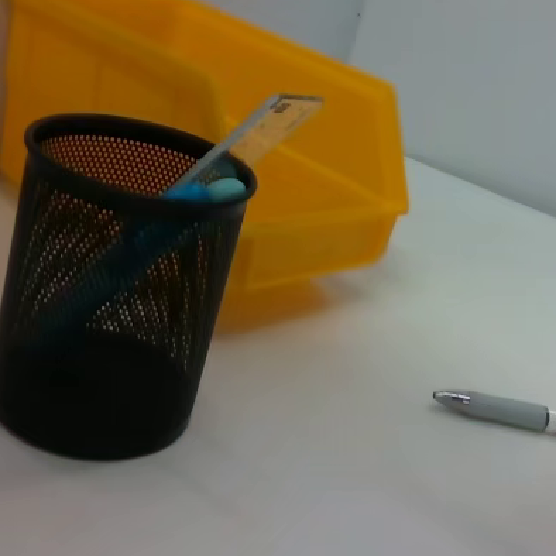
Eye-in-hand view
the pen holder located at [117, 271] len (inches): 5.1
breadth of the pen holder located at [117, 271] (inches): 3.0
measured depth of the pen holder located at [117, 271] (inches): 11.2
